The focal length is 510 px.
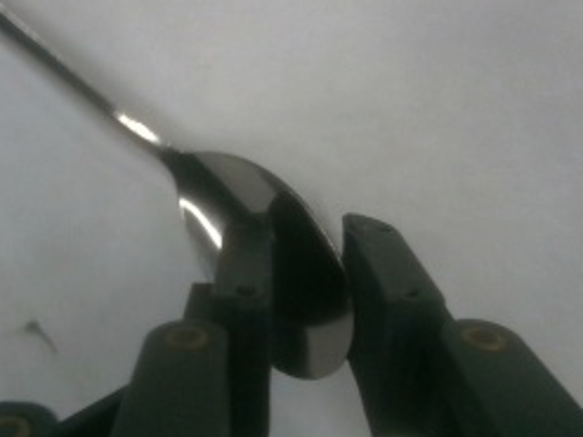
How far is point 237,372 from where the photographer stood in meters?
0.071

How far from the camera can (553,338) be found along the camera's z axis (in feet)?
0.420

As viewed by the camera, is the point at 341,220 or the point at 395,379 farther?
the point at 341,220

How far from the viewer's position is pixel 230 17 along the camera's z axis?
0.112 metres

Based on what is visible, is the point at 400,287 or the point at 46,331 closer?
the point at 400,287

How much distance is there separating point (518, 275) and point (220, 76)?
0.275 feet

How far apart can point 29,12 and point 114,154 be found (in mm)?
35

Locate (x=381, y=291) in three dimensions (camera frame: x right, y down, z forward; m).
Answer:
(0.013, 0.011, 0.077)

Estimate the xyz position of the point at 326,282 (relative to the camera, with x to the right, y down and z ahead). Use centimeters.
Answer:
(0.6, 1.1, 8.8)

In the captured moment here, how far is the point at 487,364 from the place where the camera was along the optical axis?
0.066m

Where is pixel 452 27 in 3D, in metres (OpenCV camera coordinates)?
(0.036, -0.043, 0.117)

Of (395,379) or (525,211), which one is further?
(525,211)

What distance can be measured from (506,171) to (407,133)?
0.99 inches

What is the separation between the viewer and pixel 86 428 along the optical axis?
0.199 feet

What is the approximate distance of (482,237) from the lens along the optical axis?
0.405 ft

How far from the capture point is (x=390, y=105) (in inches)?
4.64

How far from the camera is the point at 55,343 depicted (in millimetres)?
116

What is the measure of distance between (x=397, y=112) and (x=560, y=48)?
0.040m

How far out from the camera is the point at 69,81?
110 millimetres

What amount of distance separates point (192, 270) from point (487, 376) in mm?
71

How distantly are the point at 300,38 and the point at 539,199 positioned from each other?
6.7cm
